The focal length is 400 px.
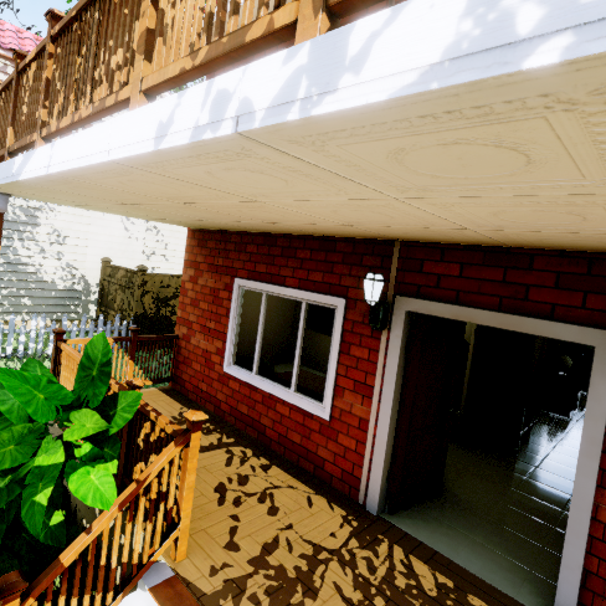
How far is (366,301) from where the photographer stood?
13.3 ft

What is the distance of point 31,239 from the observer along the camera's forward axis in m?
11.7

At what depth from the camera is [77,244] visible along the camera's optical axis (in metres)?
12.7

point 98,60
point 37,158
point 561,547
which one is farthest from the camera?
point 561,547

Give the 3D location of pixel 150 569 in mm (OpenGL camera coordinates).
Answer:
(-1178, -2028, -3138)

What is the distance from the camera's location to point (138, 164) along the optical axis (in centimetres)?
184

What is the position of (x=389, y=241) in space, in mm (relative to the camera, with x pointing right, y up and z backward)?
(893, 662, -4199)

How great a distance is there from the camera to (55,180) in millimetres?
2779

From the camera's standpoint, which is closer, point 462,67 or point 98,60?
point 462,67

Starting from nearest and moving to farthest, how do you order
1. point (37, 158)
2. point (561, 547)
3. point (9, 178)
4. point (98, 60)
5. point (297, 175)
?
point (297, 175)
point (98, 60)
point (37, 158)
point (9, 178)
point (561, 547)

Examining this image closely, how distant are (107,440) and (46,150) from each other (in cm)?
206

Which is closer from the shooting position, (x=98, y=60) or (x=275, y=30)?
(x=275, y=30)

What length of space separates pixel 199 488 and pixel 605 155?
4.30 metres

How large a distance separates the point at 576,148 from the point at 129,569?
14.4ft

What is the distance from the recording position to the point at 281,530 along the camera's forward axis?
377cm

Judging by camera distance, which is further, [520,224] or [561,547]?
[561,547]

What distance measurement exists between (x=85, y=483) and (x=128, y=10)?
113 inches

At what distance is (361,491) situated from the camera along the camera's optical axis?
4.40m

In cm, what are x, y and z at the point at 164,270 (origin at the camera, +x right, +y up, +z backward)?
(-546, 133, -1522)

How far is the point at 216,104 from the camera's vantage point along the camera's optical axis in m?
1.25

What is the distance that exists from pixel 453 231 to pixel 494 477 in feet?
13.3

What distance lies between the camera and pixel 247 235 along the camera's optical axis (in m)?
5.70

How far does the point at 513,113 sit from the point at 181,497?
330cm
